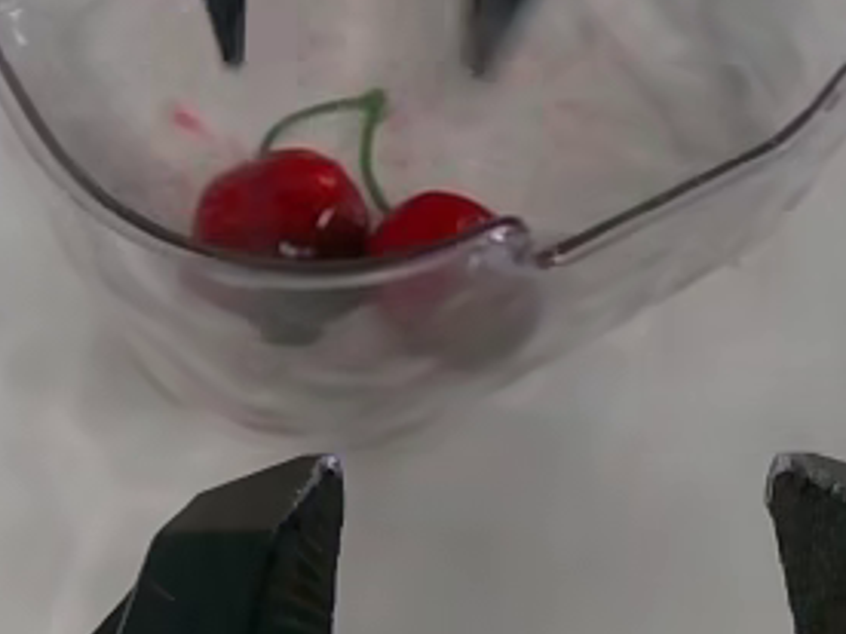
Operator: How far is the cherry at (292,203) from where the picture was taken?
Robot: 8.3 inches
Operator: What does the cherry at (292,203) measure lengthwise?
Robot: 1.2 inches
